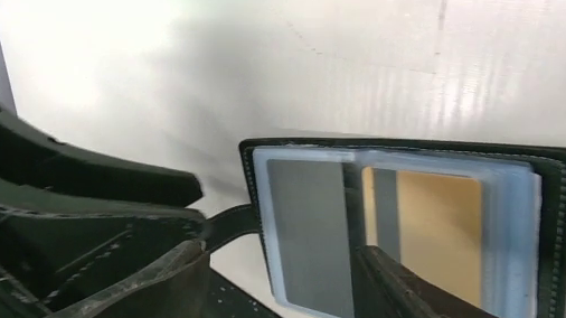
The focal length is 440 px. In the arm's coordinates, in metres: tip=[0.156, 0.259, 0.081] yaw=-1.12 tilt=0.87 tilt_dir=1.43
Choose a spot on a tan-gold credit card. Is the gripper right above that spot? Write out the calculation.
Tan-gold credit card: pixel (424, 216)
Where the gripper would land: (381, 198)
Gap right in the picture ≈ 0.021 m
Gap up in the picture ≈ -0.001 m
Picture right, in the arm's axes = (cos(yaw), sin(yaw)) = (cos(-1.12), sin(-1.12)) = (0.436, -0.900)
Picture up, in the arm's axes = (-sin(yaw), cos(yaw)) = (0.900, 0.436)
Move = gap right * picture right + gap up * picture up = 0.021 * (0.436, -0.900) + (-0.001) * (0.900, 0.436) = (0.008, -0.019) m
Target = tip + move = (0.156, 0.259) + (0.008, -0.019) = (0.164, 0.240) m
Distance to move = sqrt(0.008^2 + (-0.019)^2) = 0.021 m
Lined up (within 0.02 m)? 0.021 >= 0.02, so no
